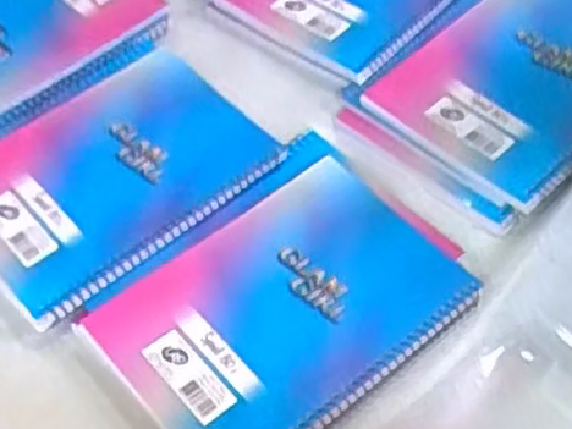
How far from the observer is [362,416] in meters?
0.508

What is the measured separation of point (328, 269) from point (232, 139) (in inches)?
5.01

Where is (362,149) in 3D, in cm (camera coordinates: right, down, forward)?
(5.4, -4.6, 65.0)

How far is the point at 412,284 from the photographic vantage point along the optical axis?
21.98 inches

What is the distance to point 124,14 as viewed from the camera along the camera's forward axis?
745 mm

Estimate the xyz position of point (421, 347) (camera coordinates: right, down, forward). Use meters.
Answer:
(0.079, 0.078, 0.530)

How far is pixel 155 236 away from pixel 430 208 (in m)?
0.180

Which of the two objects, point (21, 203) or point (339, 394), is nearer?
point (339, 394)

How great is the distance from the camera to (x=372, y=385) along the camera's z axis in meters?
0.519

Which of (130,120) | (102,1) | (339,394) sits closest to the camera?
(339,394)

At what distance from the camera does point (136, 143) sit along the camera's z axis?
64.3cm

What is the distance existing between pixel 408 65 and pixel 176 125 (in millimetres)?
175

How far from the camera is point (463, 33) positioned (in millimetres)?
694

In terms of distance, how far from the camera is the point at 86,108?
0.670 meters

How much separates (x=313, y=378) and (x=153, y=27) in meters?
0.335

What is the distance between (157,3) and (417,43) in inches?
8.25

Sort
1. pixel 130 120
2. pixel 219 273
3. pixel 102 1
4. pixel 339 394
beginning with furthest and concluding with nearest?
pixel 102 1 > pixel 130 120 > pixel 219 273 > pixel 339 394

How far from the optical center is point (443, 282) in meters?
0.553

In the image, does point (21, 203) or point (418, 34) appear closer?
point (21, 203)

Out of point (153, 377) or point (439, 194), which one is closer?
point (153, 377)

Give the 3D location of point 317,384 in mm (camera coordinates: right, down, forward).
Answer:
(18, 97, 519)

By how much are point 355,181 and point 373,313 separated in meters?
0.106

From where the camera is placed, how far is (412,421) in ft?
1.653
